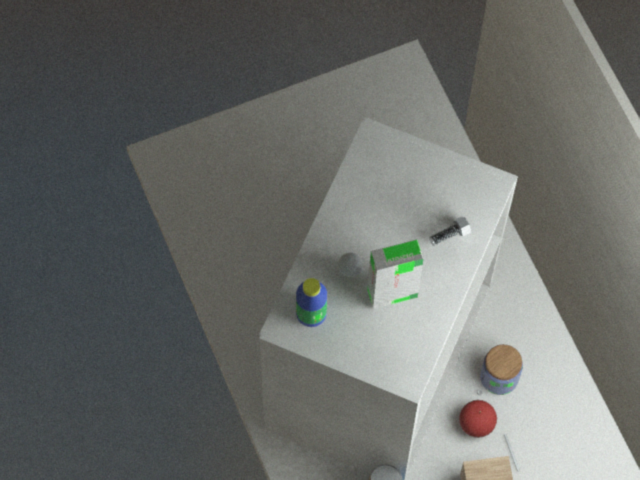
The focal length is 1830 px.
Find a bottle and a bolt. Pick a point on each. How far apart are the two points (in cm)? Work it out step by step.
Bottle: pixel (311, 303), depth ~ 317.3 cm
Bolt: pixel (451, 231), depth ~ 331.4 cm
Gap in the image plane ~ 28.3 cm
Depth gap = 331.4 - 317.3 = 14.1 cm
Total distance = sqrt(gap in the image plane**2 + depth gap**2) = sqrt(28.3**2 + 14.1**2) = 31.6 cm
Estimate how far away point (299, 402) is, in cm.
347.4
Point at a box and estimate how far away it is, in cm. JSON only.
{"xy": [394, 274], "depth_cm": 315.3}
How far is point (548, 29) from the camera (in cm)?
377.5
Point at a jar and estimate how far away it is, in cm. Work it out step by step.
Position in the image: (501, 369)
Edge pixels: (483, 363), (520, 375)
Apparent size = sqrt((520 - 483)**2 + (375 - 363)**2) = 39 px
Real size ~ 7.9 cm
Depth = focal length * real size / apparent size = 1830 * 7.9 / 39 = 370.7 cm
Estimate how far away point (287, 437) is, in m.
3.703
